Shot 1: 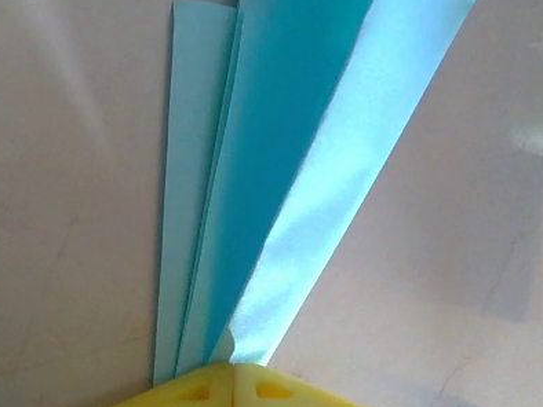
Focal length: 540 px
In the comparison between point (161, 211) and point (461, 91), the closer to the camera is point (161, 211).
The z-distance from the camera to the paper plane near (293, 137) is 8.0 cm.
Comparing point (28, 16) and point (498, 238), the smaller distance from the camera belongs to point (28, 16).
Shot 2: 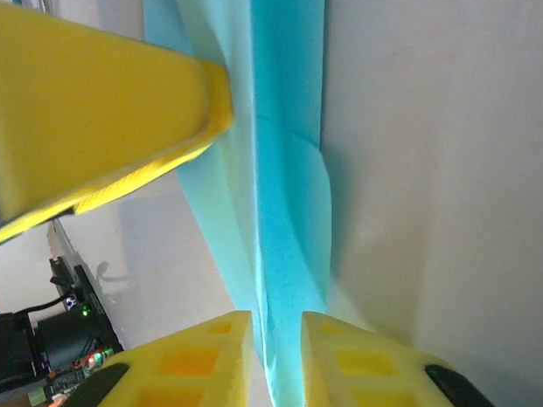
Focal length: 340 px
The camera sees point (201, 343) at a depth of 7.2 cm.
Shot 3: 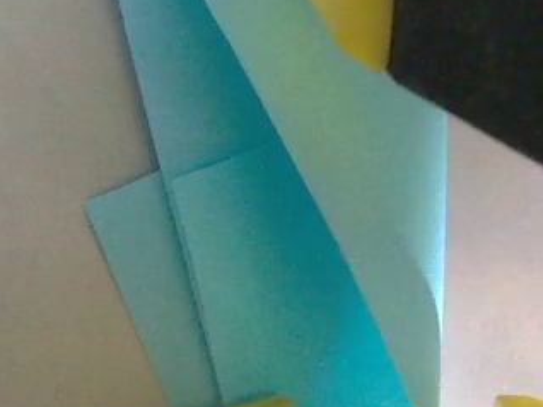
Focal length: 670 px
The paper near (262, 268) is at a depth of 9.4 cm.
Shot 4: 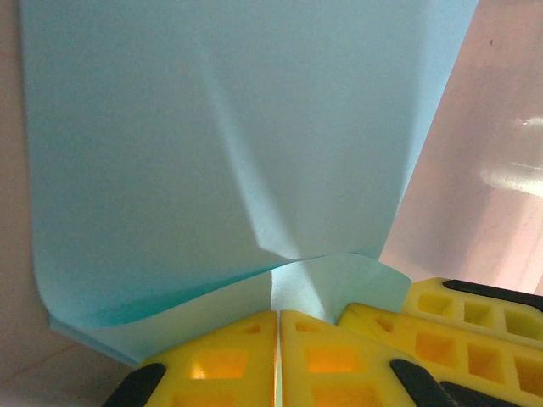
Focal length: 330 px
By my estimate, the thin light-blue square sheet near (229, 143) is 6.3 cm from the camera.
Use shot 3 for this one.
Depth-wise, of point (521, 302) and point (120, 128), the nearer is point (120, 128).
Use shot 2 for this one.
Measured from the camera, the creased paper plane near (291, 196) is 9.0 cm away.
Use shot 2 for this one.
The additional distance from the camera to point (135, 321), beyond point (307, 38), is 22.0 cm.
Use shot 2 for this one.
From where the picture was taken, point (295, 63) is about 8.0 cm away.
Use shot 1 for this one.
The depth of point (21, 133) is 6.3 cm.
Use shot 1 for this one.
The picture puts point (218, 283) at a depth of 8.5 cm.
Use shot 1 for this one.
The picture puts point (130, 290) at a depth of 7.8 cm.
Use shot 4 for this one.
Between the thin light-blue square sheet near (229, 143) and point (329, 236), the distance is 4.6 cm.
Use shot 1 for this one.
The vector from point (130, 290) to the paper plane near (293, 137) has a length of 3.3 cm.
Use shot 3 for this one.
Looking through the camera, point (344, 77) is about 8.1 cm away.
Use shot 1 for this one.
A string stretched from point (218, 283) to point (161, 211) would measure 1.5 cm.
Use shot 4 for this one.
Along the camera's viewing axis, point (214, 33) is 5.4 cm out.
